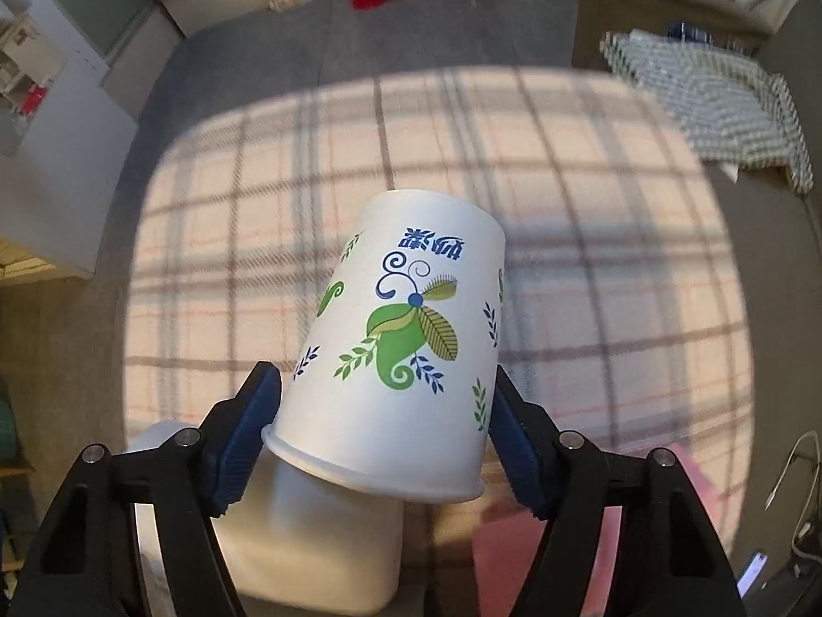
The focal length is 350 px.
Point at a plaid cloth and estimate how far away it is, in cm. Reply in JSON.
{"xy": [627, 330], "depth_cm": 14.1}
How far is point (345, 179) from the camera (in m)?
0.186
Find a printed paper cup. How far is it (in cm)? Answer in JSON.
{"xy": [384, 409], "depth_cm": 7.6}
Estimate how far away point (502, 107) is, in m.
0.186
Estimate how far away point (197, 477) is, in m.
0.063
